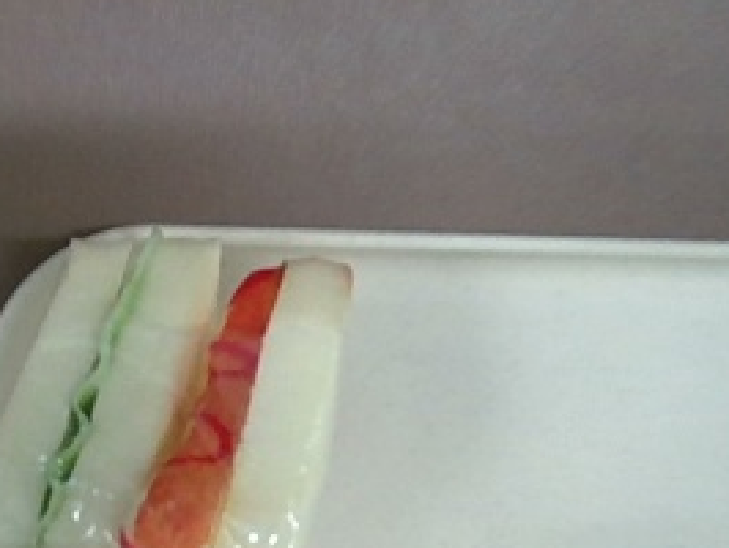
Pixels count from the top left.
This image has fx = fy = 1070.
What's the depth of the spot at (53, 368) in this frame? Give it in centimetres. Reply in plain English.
It's 15 cm away.
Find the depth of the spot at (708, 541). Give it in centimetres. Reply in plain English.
25 cm, roughly.
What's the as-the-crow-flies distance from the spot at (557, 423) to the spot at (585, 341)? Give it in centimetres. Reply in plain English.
I get 2 cm.
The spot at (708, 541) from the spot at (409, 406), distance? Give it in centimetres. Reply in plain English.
8 cm
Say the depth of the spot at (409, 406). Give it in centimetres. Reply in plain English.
Roughly 23 cm from the viewpoint.
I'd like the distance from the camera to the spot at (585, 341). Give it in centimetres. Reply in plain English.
About 24 cm from the camera.
